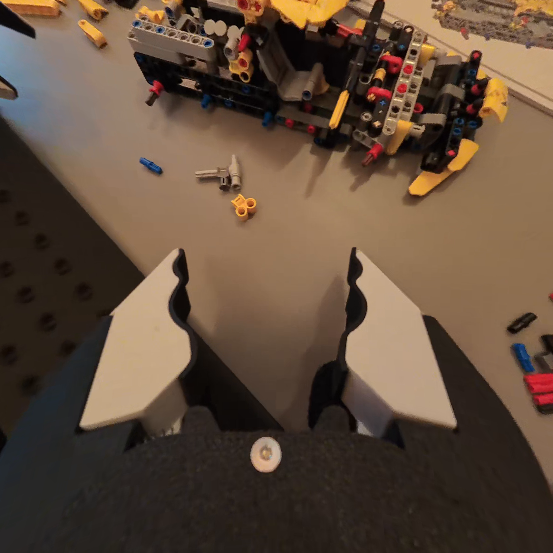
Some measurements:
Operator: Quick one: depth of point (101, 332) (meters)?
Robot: 0.080 meters
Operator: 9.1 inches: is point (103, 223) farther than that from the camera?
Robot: nope
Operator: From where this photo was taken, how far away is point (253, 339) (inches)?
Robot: 6.2 inches
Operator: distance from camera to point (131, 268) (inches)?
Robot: 6.2 inches
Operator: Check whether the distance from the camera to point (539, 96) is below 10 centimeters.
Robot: nope
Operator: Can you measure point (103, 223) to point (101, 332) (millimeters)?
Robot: 125 millimeters
